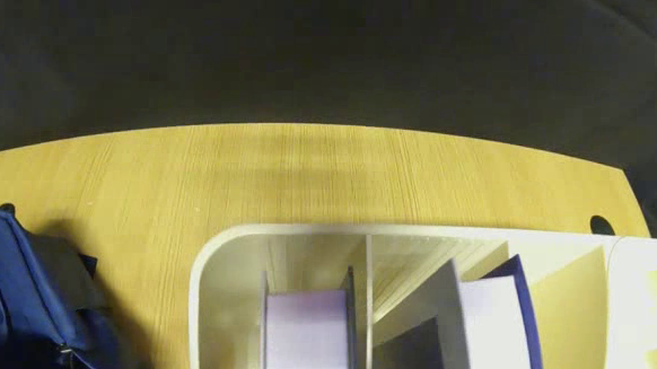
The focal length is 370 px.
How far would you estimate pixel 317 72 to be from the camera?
0.36m

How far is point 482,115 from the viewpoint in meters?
0.42

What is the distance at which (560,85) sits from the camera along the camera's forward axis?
0.34 meters

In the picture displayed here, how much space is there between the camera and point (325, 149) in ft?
1.54

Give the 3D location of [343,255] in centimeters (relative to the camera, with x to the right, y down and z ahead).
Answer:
(0.9, 4.5, 20.2)

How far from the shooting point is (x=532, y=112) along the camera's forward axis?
1.305 feet

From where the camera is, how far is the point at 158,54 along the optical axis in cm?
32.1

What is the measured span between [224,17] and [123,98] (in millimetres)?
190

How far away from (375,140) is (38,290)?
429 millimetres

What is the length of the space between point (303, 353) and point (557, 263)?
0.21m

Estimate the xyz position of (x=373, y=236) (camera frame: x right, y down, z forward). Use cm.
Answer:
(2.4, 3.0, 18.9)

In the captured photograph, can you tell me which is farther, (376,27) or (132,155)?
(132,155)

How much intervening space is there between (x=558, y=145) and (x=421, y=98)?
238 mm

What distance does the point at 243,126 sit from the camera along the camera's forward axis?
48.4 cm

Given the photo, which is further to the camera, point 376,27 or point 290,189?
point 290,189

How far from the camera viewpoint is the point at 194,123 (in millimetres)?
456

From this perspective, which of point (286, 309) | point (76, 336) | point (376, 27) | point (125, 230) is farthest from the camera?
point (125, 230)

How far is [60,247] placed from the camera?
290 millimetres

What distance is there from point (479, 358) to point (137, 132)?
515 mm

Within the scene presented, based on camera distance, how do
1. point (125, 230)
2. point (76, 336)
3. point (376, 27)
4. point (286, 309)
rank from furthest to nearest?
point (125, 230), point (376, 27), point (76, 336), point (286, 309)

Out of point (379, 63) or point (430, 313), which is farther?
point (379, 63)

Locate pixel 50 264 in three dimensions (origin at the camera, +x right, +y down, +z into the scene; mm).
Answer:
(-247, 64, 247)

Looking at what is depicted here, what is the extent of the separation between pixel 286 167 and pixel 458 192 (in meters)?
0.22
